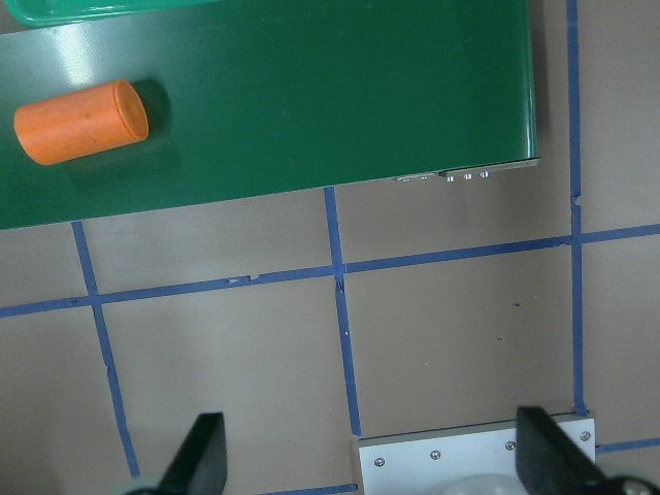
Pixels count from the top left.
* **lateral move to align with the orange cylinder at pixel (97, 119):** left by 18 centimeters
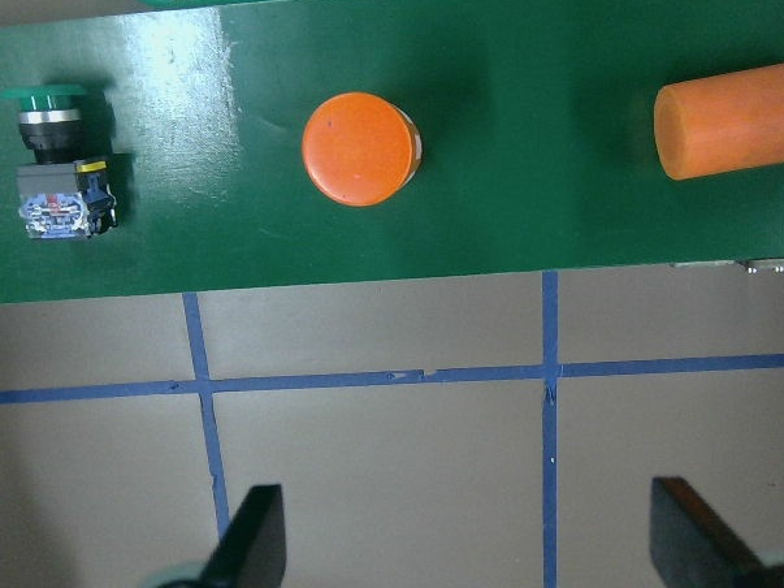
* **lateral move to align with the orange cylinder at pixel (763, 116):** right by 14 centimeters
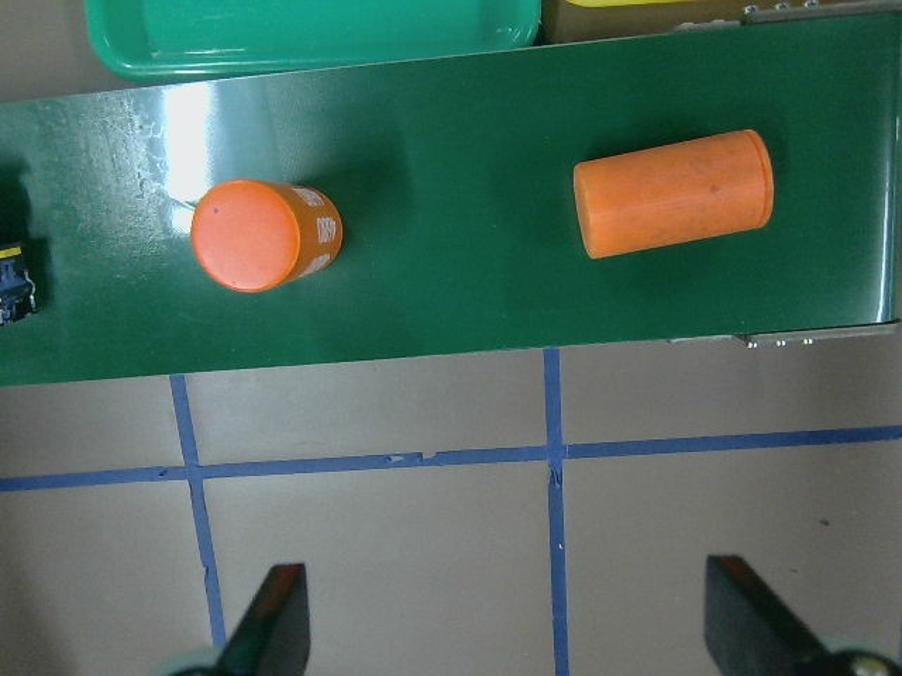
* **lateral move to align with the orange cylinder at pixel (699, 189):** right by 10 centimeters
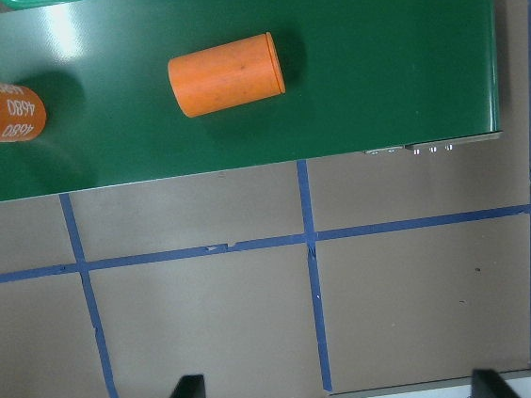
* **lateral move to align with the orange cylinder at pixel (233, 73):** left by 7 centimeters
